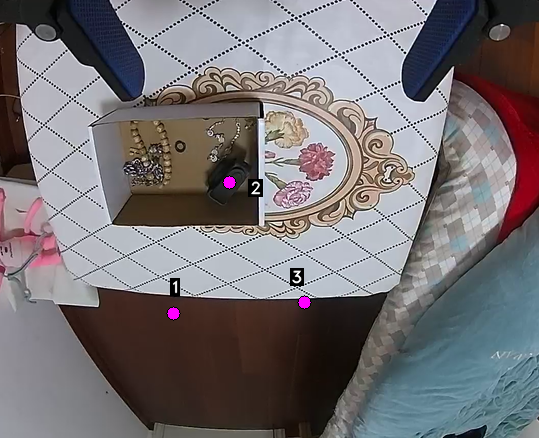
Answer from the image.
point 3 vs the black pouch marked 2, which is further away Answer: Point 3.
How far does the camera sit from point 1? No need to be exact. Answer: 1149 mm.
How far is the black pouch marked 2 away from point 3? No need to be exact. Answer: 885 mm.
